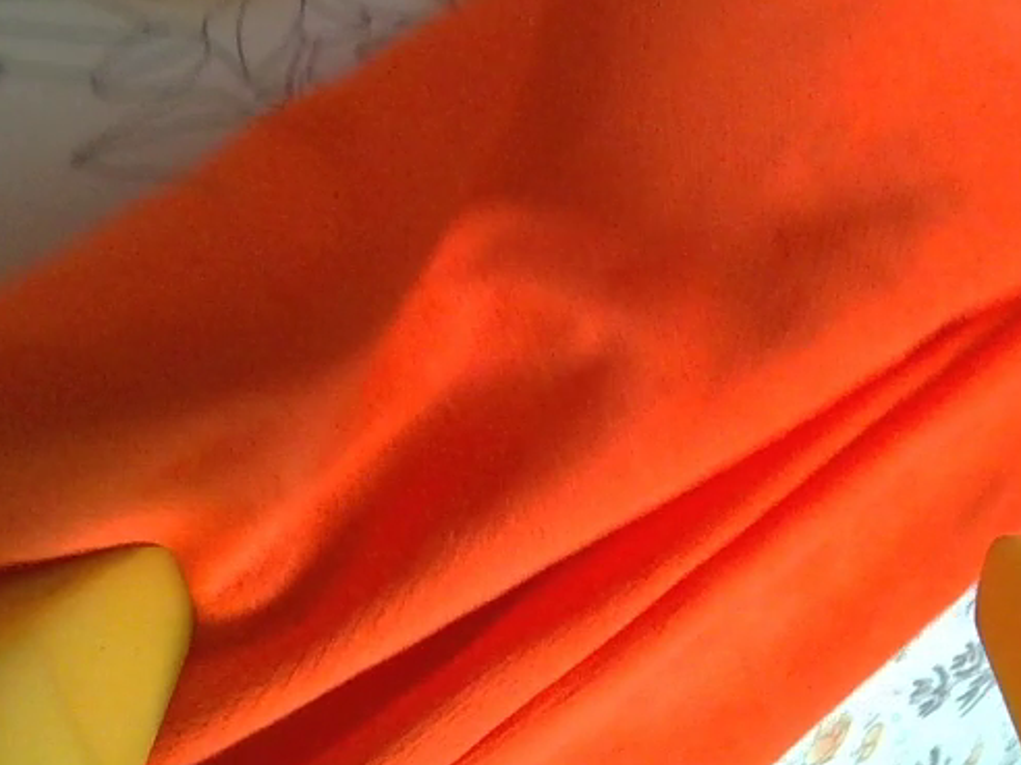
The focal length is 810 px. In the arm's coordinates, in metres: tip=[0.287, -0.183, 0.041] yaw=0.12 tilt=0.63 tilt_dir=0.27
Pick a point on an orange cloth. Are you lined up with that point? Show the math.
Orange cloth: at (588, 376)
Spot straight below the gripper: (474, 482)
Offset right in the image ≈ 0.020 m
Offset up in the image ≈ 0.010 m
Image right, in the arm's axes = (cos(yaw), sin(yaw)) = (cos(0.12), sin(0.12)) = (0.993, 0.120)
Image up, in the arm's axes = (-sin(yaw), cos(yaw)) = (-0.120, 0.993)
Move = offset right × image right + offset up × image up = 0.020 × (0.993, 0.120) + 0.010 × (-0.120, 0.993) = (0.019, 0.012) m
New position = tip + move = (0.287, -0.183) + (0.019, 0.012) = (0.306, -0.171) m
Distance to move = √(0.019² + 0.012²) = 0.022 m
Lined up (within 0.02 m)? 0.022 ≥ 0.02, so no
